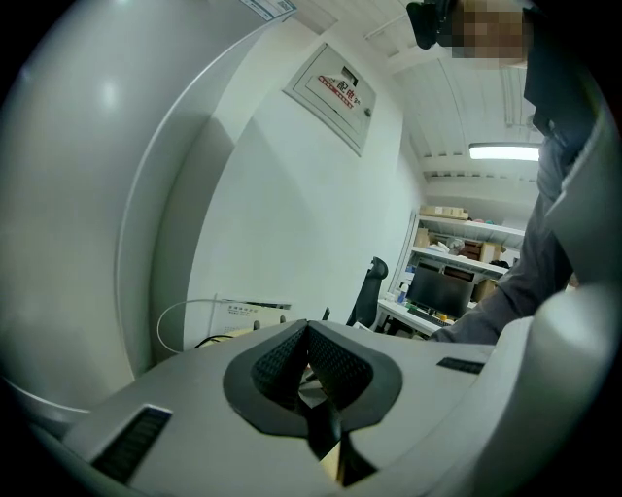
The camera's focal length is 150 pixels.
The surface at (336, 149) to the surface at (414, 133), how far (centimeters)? Best guess: 199.0 cm.
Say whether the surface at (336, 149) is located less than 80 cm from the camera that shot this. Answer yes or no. yes
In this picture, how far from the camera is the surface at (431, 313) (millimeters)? Somewhere near 1247 mm.
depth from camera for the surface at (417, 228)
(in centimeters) 172.0 cm.
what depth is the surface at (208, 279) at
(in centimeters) Close to 42.1 cm.
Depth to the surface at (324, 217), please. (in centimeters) I'd say 62.9 cm.
